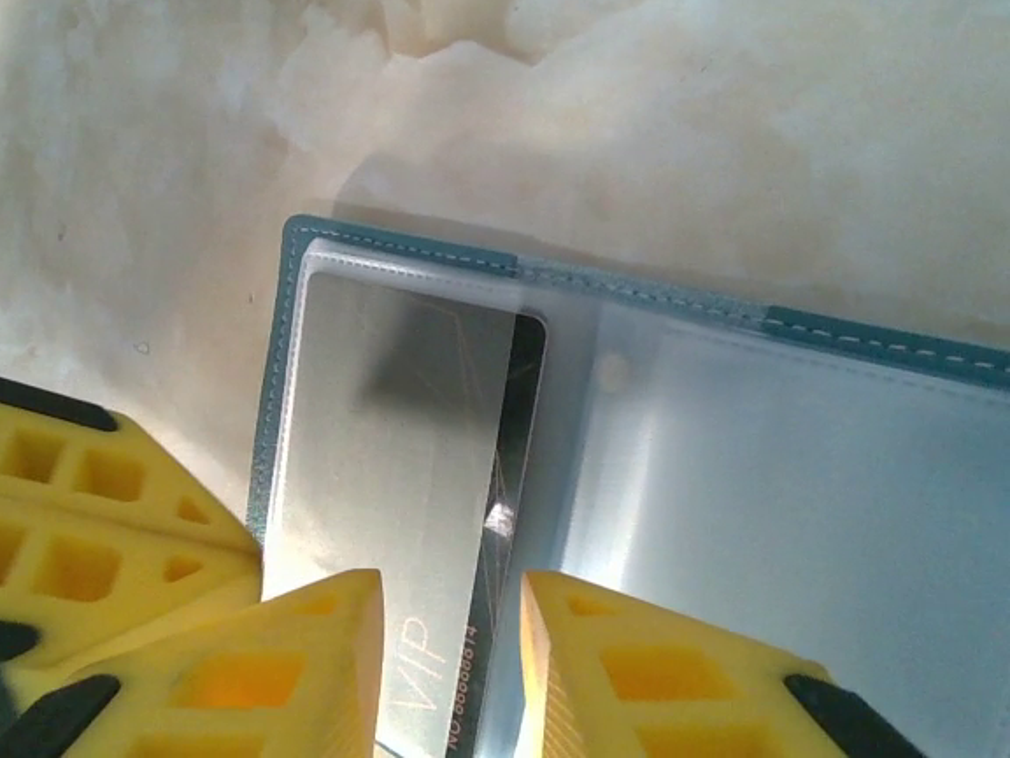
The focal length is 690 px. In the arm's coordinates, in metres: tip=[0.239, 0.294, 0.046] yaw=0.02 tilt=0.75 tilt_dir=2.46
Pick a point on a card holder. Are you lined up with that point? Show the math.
Card holder: pixel (782, 476)
Spot straight below the gripper: (565, 546)
Gap right in the image ≈ 0.035 m
Gap up in the image ≈ 0.016 m
Image right, in the arm's axes = (cos(yaw), sin(yaw)) = (cos(0.02), sin(0.02)) = (1.000, 0.020)
Image up, in the arm's axes = (-sin(yaw), cos(yaw)) = (-0.020, 1.000)
Move = gap right × image right + gap up × image up = 0.035 × (1.000, 0.020) + 0.016 × (-0.020, 1.000) = (0.035, 0.017) m
Target = tip + move = (0.239, 0.294) + (0.035, 0.017) = (0.274, 0.311) m
Length of the move = √(0.035² + 0.017²) = 0.039 m
Lined up (within 0.02 m)? 0.039 ≥ 0.02, so no
